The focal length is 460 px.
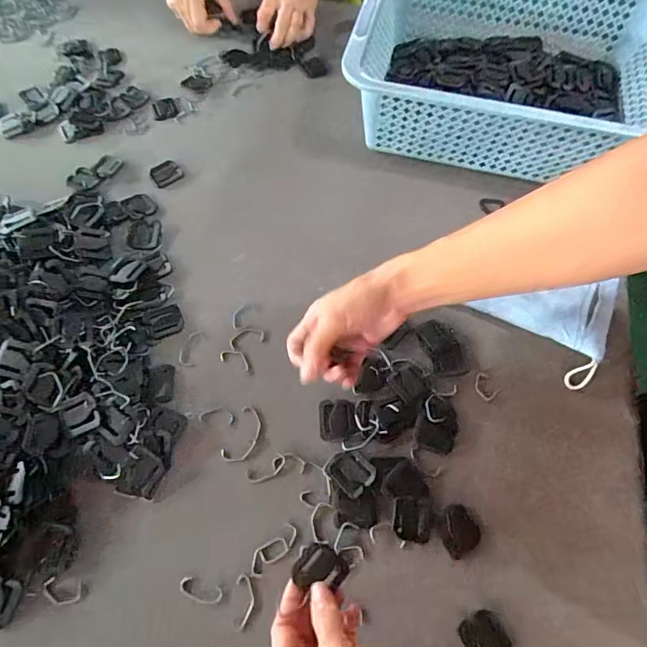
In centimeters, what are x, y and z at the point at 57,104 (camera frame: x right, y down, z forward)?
(-36.6, -30.2, 63.1)

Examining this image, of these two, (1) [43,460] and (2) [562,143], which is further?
(2) [562,143]

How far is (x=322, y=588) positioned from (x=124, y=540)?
0.605 feet

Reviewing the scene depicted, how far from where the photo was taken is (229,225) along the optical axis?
1.853ft

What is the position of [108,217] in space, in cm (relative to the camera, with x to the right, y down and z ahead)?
(-25.5, -12.5, 54.3)

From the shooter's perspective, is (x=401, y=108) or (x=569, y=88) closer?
(x=401, y=108)

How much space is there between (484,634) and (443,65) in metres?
0.692

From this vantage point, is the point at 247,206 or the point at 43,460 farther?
the point at 247,206

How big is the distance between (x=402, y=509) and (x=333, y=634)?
5.32 inches

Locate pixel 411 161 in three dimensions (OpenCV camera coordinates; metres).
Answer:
(0.116, -0.215, 0.606)

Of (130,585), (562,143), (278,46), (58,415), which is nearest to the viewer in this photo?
(130,585)

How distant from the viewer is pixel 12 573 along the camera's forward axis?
14.83 inches

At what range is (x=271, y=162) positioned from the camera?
1.999 feet

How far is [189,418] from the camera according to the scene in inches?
17.50

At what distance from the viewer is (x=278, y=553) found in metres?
0.394

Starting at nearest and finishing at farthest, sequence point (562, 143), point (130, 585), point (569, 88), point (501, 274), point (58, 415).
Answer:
point (501, 274) → point (130, 585) → point (58, 415) → point (562, 143) → point (569, 88)

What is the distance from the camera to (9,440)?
1.341ft

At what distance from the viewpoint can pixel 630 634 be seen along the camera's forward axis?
1.243 ft

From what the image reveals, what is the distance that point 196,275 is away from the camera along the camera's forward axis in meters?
0.524

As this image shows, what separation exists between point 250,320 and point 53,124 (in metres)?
0.413

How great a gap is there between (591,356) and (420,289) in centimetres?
23.2

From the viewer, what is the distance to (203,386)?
0.462m

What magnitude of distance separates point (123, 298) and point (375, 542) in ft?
1.155
